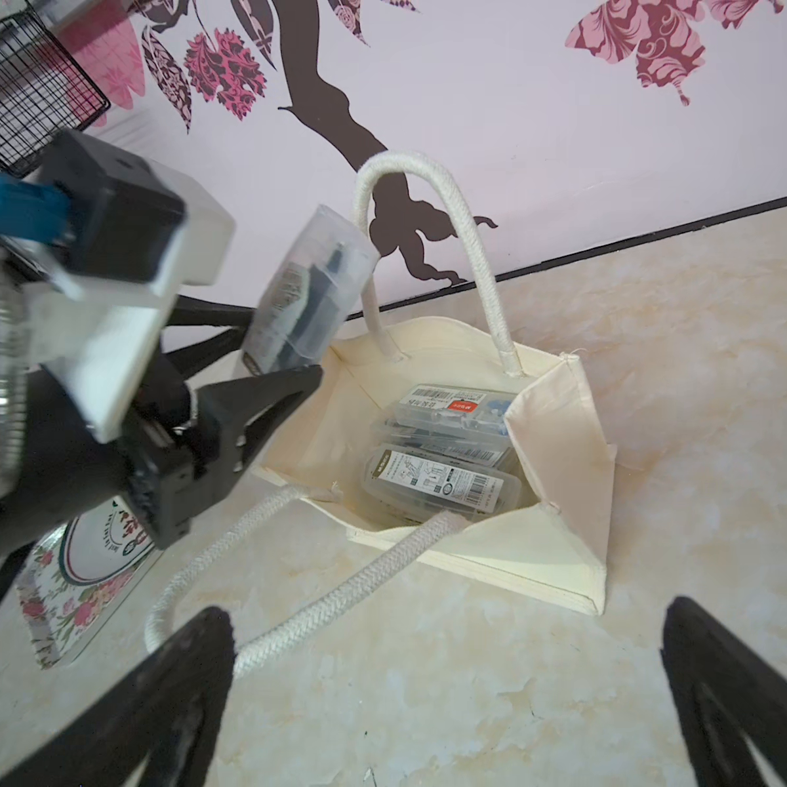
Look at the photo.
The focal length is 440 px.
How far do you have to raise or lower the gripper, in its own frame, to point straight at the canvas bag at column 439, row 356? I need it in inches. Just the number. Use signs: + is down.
2.2
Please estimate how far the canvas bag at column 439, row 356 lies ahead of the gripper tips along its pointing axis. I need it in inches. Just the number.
10.4
